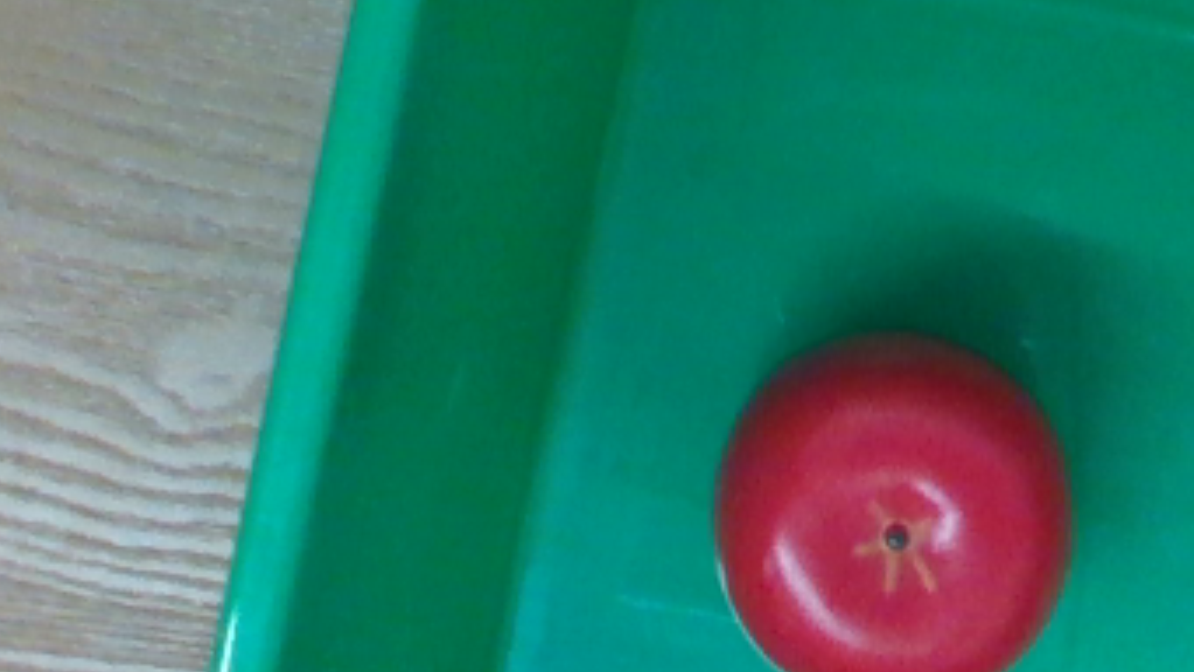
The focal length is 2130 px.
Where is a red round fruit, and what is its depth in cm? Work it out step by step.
Pixel: (891, 488)
Opposite edges: (716, 523), (1069, 523)
Size in the image = 1069 - 716 = 353 px
True size: about 7.1 cm
Distance = focal length * true size / size in the image = 2130 * 7.1 / 353 = 42.8 cm
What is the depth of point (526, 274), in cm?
45.3
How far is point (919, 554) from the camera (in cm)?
41.5
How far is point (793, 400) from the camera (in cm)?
43.1
